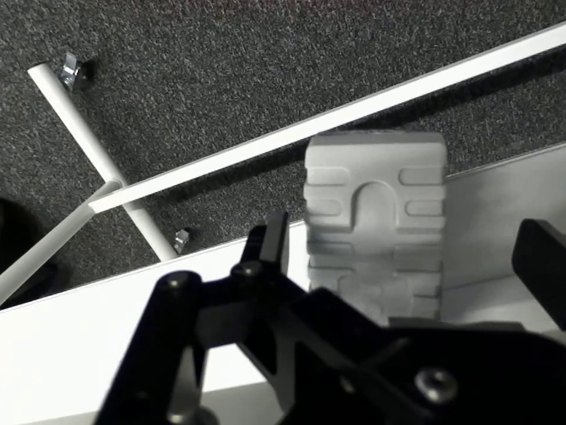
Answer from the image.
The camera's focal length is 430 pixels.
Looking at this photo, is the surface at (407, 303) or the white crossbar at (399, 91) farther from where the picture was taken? The white crossbar at (399, 91)
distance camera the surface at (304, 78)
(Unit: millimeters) 842 mm
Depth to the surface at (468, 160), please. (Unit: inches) 34.2 in
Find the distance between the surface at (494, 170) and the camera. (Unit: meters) 0.215 m
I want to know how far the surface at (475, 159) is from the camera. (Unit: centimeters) 86.3 cm
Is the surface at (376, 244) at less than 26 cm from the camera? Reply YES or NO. YES
